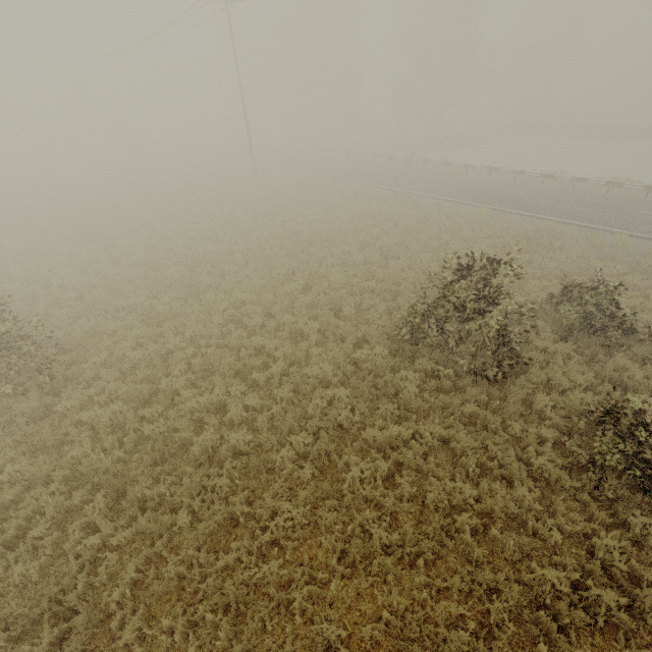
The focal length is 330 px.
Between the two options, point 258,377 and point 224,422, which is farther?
point 258,377

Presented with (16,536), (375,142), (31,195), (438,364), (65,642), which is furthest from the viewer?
(375,142)

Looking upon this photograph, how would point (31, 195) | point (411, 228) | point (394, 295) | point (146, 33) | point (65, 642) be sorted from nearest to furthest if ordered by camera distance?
point (65, 642) < point (394, 295) < point (411, 228) < point (31, 195) < point (146, 33)

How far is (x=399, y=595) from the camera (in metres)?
5.45

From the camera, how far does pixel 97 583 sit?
558cm

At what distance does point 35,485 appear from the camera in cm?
729

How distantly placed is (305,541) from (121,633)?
3019 millimetres

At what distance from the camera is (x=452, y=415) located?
8336 mm

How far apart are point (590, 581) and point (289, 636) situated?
15.3ft

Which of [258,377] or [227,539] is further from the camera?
[258,377]

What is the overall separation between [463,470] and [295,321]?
6933 millimetres

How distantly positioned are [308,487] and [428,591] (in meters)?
2.77

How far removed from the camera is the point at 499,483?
22.0 feet

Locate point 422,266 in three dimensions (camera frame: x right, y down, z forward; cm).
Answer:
(418, -259, 1416)

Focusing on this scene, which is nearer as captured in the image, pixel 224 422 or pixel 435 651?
pixel 435 651

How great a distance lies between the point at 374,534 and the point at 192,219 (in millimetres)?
21255

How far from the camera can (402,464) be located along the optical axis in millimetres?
7328

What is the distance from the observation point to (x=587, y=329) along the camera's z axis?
9.41m

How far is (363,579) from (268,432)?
12.3ft
